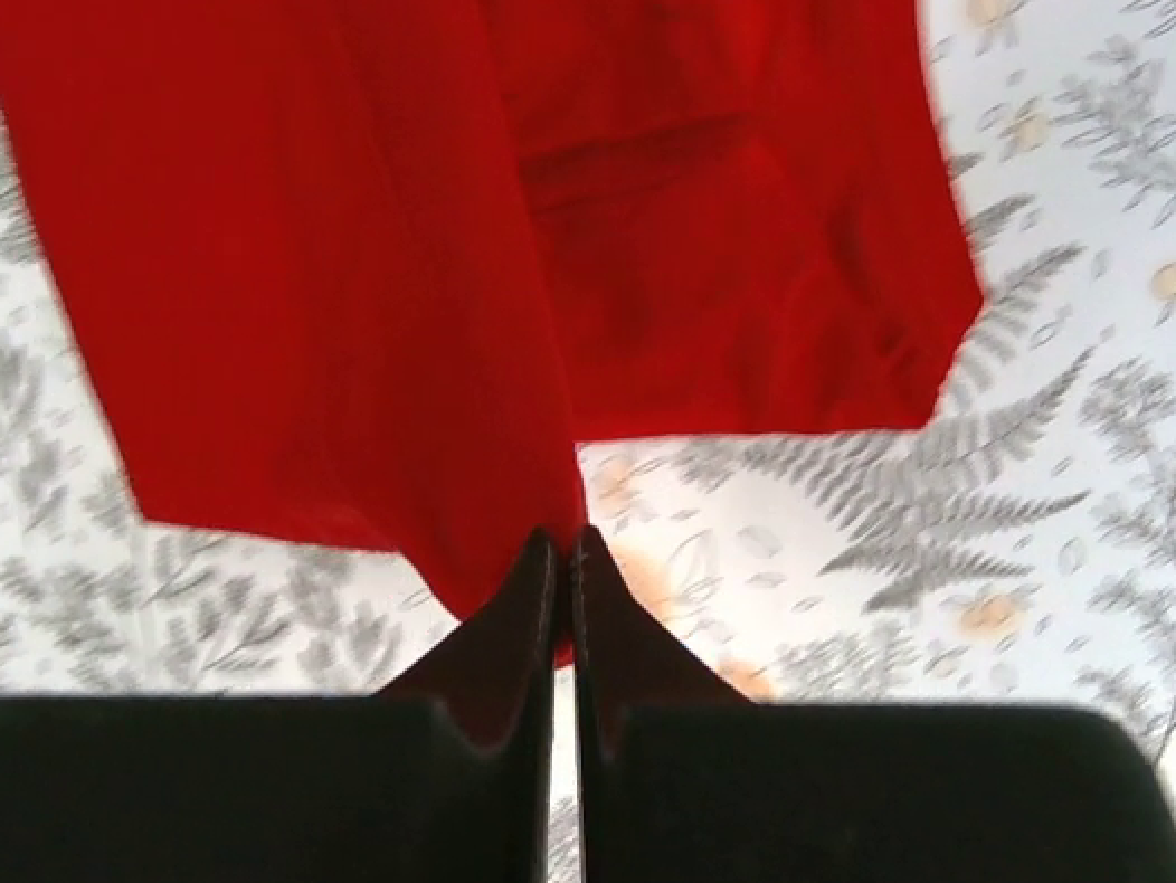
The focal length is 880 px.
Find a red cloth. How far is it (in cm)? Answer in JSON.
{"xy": [430, 182], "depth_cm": 21.9}
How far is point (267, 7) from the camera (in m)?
0.219
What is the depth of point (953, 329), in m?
0.239
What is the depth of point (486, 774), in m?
0.046
